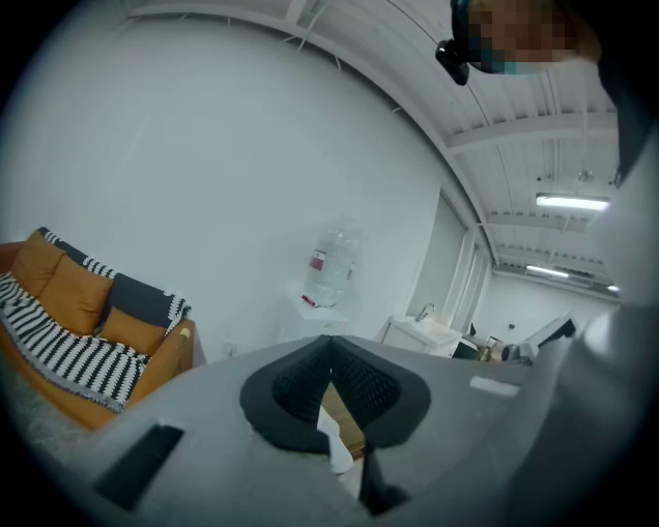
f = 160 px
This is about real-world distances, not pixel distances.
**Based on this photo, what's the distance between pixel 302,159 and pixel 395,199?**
85.6 centimeters

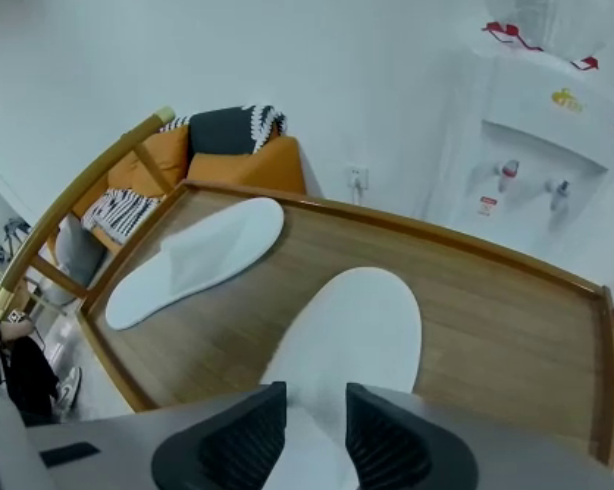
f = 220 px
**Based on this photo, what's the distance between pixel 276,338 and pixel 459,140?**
43.9 centimeters

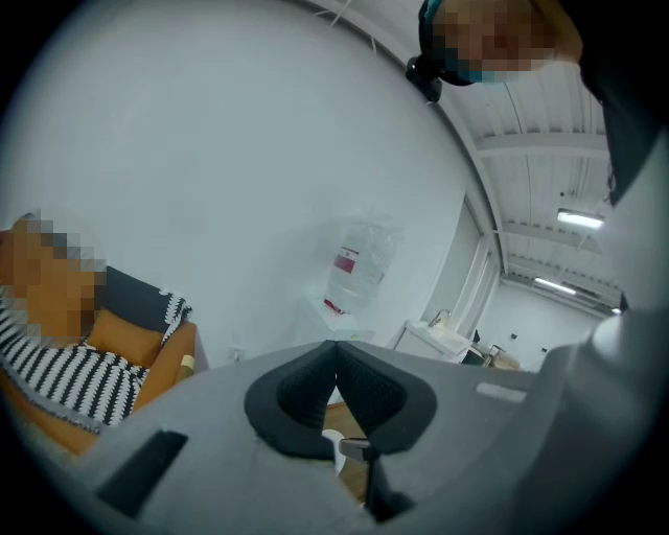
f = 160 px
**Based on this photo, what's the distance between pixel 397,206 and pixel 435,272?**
87.8 centimeters

